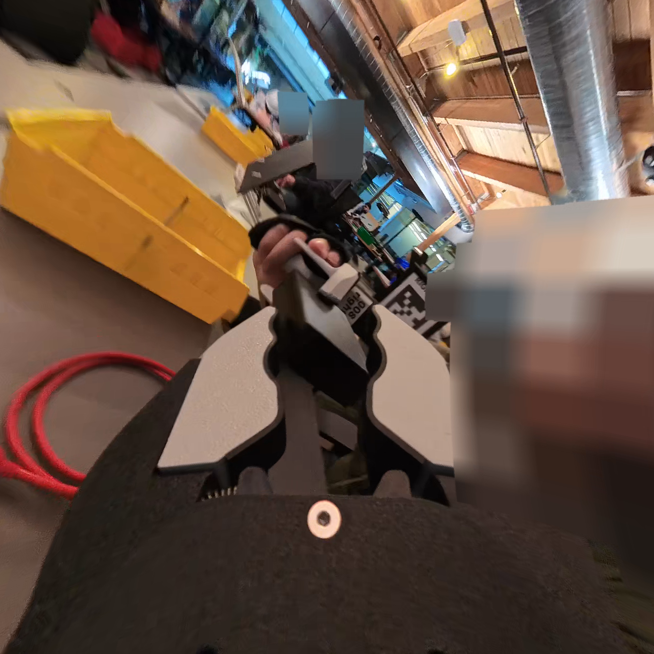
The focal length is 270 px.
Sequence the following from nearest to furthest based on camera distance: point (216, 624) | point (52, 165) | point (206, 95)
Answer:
point (216, 624) → point (52, 165) → point (206, 95)

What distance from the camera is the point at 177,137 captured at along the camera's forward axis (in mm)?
1016

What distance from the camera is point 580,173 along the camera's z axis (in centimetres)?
246.7

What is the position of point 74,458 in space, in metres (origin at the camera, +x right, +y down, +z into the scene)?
(-0.203, 0.106, 0.221)

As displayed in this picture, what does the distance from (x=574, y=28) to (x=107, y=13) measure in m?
5.258

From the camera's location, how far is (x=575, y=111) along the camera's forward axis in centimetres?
208.6

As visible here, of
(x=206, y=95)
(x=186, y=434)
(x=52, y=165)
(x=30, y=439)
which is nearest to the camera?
(x=186, y=434)

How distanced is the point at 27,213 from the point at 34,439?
0.266 meters

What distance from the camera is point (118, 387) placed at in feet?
0.919

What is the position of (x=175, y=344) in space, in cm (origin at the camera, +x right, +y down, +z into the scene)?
(-20.3, 2.4, 36.8)

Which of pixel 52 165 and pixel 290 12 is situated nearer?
pixel 52 165

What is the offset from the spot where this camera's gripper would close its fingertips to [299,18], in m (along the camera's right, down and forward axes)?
(-0.470, -5.301, 4.574)

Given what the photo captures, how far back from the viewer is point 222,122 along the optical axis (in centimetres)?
134.4

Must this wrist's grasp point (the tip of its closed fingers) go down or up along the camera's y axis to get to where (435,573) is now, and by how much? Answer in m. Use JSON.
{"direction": "down", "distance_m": 0.047}

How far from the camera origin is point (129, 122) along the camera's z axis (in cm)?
79.0

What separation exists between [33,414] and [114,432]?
0.058 metres

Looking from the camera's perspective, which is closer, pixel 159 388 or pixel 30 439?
pixel 30 439

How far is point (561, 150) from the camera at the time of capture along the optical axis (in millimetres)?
2447

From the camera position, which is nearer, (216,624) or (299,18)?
(216,624)

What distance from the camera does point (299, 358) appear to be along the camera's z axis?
0.126m

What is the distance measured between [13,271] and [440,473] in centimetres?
41.2

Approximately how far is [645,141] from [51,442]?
4210 millimetres

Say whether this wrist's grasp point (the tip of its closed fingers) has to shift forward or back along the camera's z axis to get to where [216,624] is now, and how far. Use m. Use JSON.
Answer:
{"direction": "back", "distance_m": 0.106}

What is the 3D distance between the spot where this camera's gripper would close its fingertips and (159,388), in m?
0.266

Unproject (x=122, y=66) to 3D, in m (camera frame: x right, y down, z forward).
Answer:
(-2.420, -3.082, 3.251)

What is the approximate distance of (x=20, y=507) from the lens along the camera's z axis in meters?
0.185

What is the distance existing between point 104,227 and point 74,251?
5.7cm
